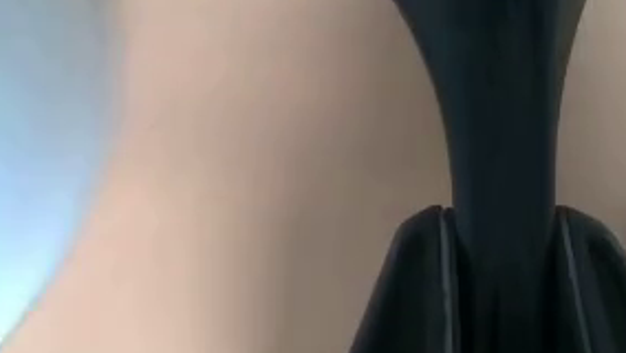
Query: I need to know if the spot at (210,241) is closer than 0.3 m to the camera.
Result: Yes
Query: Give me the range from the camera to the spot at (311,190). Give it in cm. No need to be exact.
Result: 17 cm
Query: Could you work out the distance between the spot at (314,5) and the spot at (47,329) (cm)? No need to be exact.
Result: 10 cm
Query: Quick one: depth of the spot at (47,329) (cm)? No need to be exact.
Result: 18 cm
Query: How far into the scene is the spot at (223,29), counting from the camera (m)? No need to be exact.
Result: 0.20 m
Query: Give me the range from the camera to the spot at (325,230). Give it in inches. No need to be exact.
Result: 7 in
